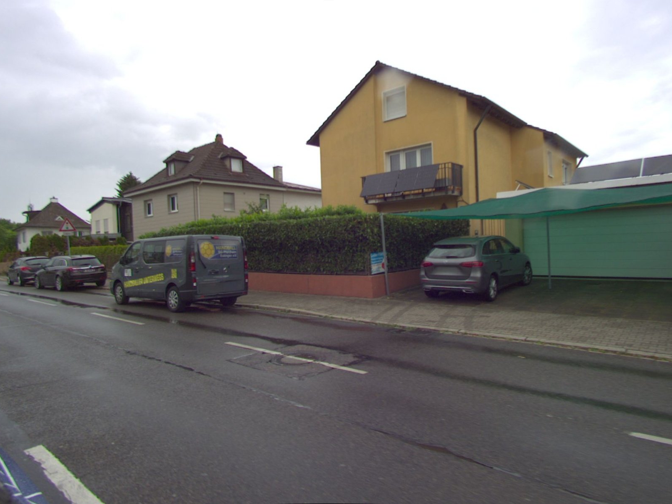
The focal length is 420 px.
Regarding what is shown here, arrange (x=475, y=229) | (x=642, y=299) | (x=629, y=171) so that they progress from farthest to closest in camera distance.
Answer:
(x=475, y=229), (x=629, y=171), (x=642, y=299)

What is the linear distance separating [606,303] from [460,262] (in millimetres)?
3218

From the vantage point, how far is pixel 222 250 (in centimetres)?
1098

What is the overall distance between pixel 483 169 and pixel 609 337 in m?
12.1

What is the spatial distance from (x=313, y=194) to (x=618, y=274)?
26.8m

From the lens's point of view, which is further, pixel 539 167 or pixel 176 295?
pixel 539 167

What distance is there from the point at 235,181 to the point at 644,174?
24.8 metres

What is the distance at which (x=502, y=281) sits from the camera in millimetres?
10517

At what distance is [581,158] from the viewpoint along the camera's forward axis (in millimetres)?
24543

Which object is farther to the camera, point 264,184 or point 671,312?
point 264,184

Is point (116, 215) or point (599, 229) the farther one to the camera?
point (116, 215)

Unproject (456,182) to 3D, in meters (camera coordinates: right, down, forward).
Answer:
(4.72, -2.66, 16.51)

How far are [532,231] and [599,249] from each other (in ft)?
6.57

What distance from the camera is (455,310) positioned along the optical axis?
32.4 ft

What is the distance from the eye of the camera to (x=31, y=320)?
10.1 metres

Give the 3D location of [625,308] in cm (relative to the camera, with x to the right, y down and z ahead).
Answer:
(593, 113, 869)

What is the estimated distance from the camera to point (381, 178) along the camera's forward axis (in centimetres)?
1796

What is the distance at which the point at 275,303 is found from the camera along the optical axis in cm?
1201

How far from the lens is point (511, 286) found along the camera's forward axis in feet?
39.7

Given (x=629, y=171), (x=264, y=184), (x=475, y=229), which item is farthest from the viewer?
(x=264, y=184)

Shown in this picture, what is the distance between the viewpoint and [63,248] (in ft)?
113

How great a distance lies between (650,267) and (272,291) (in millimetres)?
11383

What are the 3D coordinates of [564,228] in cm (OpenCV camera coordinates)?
(728, -73, 1345)
